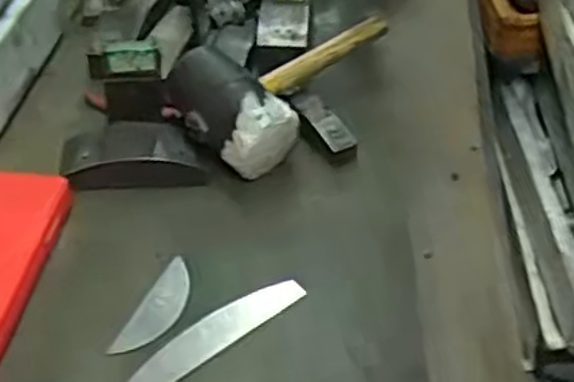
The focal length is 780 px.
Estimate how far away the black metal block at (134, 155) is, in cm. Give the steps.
Edge pixels: (59, 171), (207, 167)
Physical span: about 13.1 cm
Span in pixels = sqrt((207 - 59)^2 + (171 - 167)^2) = 148 px
Distance = focal length * physical span / span in pixels = 780 * 13.1 / 148 = 69.0 cm
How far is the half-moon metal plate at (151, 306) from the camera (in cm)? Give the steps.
Edge pixels: (182, 258), (112, 355)
Physical span: about 8.9 cm
Span in pixels = sqrt((182 - 112)^2 + (355 - 258)^2) = 120 px
Distance = focal length * physical span / span in pixels = 780 * 8.9 / 120 = 57.9 cm
